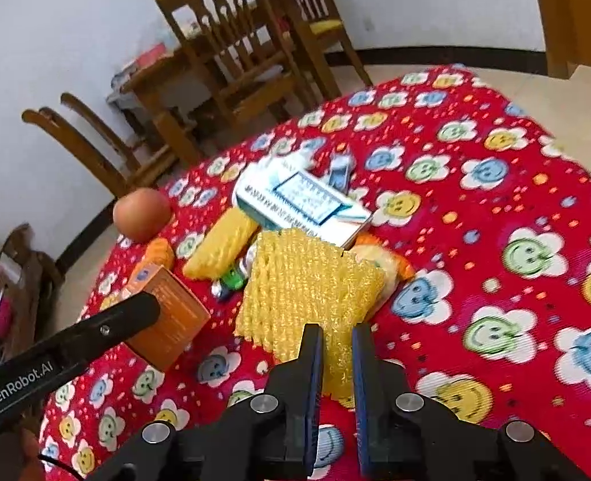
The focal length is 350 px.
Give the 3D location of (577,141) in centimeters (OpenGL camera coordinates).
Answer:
(95.1, 35.0, -89.2)

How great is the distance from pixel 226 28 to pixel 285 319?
122.4 centimetres

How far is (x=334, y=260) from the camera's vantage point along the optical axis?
150 mm

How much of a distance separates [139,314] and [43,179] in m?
2.579

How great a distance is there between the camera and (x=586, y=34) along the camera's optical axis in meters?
0.998

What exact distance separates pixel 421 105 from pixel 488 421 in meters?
0.324

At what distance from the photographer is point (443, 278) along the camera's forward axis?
0.191m

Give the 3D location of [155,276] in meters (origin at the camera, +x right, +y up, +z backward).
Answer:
(-0.079, -0.020, -0.186)

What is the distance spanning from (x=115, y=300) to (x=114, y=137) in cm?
169.9

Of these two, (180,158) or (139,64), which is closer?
(180,158)

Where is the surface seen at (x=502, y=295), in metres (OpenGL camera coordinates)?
(0.111, -0.030, -0.167)

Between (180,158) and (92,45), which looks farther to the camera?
(92,45)

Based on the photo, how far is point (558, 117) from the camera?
1.013 meters

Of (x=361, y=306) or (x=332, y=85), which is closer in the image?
(x=361, y=306)

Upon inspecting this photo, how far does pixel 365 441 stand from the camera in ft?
0.223

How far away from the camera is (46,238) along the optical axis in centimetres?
215.0

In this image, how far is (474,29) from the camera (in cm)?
135.9

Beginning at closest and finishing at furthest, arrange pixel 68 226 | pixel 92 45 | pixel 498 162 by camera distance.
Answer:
pixel 498 162
pixel 92 45
pixel 68 226

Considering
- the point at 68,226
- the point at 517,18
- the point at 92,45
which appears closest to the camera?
the point at 517,18

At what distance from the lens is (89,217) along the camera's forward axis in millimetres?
2325

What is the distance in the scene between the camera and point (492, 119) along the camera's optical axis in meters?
0.274

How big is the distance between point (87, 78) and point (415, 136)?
7.890 ft

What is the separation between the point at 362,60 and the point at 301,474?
8.049 ft
